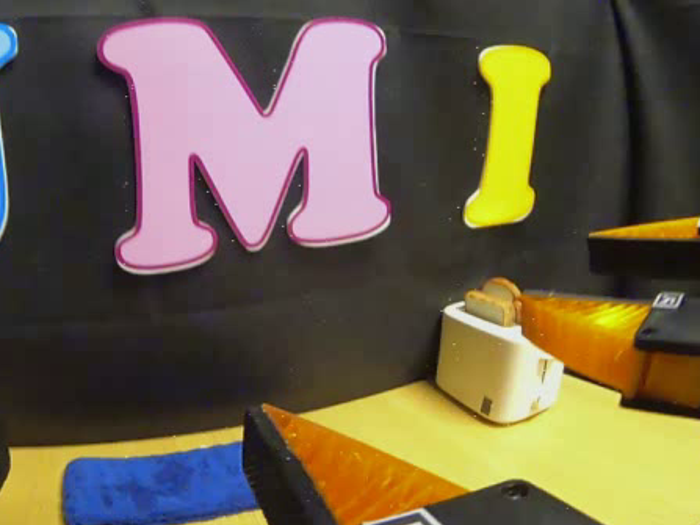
Question: Which object lies further away from the lens, pixel (x=176, y=170) or pixel (x=422, y=406)? Tell me briefly.
Answer: Out of pixel (x=176, y=170) and pixel (x=422, y=406), the one further from the camera is pixel (x=422, y=406).

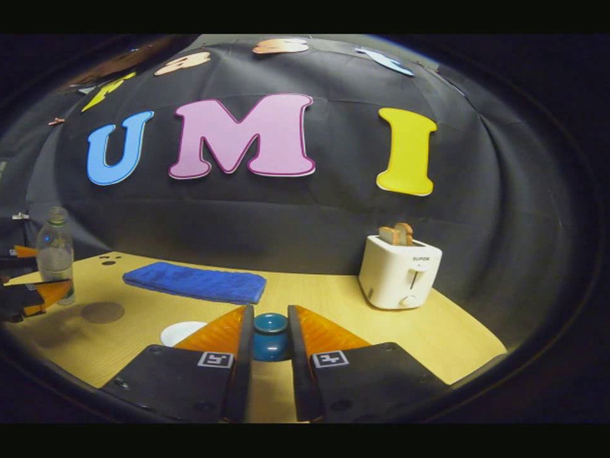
Question: Which object lies further away from the lens, pixel (x=364, y=290) or pixel (x=161, y=313)? Tell me briefly.
Answer: Out of pixel (x=364, y=290) and pixel (x=161, y=313), the one further from the camera is pixel (x=364, y=290).

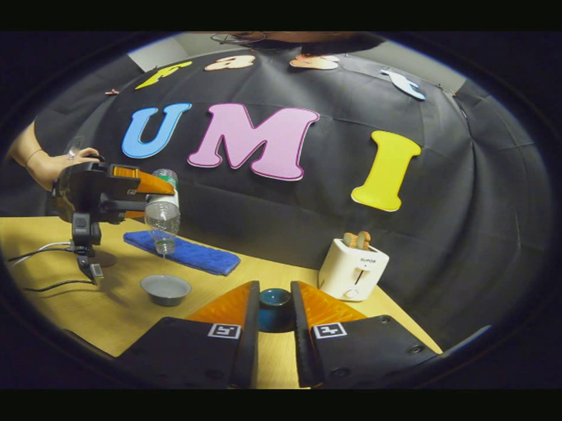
Question: Which object lies further away from the lens, pixel (x=305, y=325) or pixel (x=328, y=260)? Tell me briefly.
Answer: Out of pixel (x=305, y=325) and pixel (x=328, y=260), the one further from the camera is pixel (x=328, y=260).

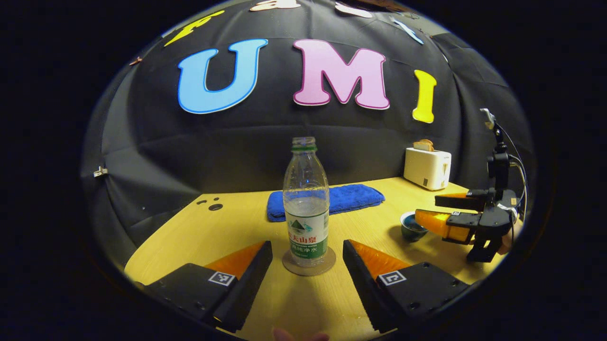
Question: Which object lies further away from the lens, pixel (x=372, y=110) or pixel (x=381, y=234)? Tell me briefly.
Answer: Out of pixel (x=372, y=110) and pixel (x=381, y=234), the one further from the camera is pixel (x=372, y=110).

